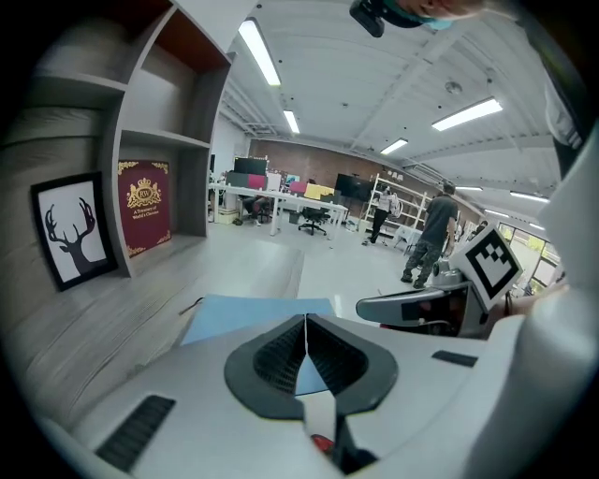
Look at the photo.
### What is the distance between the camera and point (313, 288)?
4.7 ft

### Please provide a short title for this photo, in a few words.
Gripper View of an Open Office

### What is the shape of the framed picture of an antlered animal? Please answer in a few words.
Rectangular

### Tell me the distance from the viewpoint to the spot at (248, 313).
0.6 ft

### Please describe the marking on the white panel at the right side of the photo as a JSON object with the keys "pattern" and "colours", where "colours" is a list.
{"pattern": "square fiducial-style marker with a blocky grid", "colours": ["black", "white"]}

